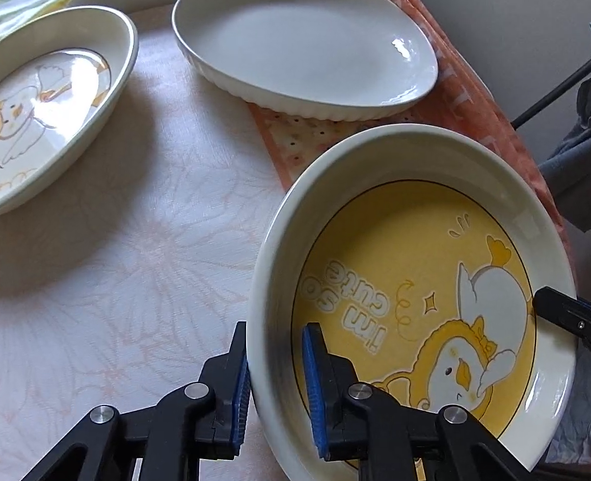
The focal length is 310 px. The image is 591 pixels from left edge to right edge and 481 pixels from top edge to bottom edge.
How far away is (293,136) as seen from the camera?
0.164 meters

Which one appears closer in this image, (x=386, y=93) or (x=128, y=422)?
(x=128, y=422)

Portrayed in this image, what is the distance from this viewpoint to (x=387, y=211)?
0.145 m

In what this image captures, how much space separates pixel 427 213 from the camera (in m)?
0.149

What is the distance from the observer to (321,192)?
0.122m

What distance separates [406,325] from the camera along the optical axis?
13.2cm

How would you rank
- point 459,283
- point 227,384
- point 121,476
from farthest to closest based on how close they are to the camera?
point 459,283, point 227,384, point 121,476

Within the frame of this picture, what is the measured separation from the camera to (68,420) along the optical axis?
0.319 ft

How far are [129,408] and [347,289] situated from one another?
0.109 m

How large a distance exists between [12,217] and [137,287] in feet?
0.294

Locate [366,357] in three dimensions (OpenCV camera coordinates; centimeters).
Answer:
(3.0, 4.9, 12.4)

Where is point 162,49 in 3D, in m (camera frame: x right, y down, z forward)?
(-0.087, -0.130, 0.170)

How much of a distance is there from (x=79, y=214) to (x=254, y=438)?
133 millimetres

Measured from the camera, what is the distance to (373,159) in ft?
0.436

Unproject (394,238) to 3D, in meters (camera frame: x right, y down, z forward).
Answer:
(0.046, -0.001, 0.143)

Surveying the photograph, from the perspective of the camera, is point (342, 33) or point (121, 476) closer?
point (121, 476)

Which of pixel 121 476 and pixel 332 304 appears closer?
pixel 121 476

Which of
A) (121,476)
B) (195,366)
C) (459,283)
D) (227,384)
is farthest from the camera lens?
(459,283)

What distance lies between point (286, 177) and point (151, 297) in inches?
3.39

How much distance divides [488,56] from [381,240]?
71.7cm

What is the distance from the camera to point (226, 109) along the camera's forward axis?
0.163 metres

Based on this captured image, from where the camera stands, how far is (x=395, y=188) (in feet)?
0.485

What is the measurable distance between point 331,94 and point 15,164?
192 millimetres
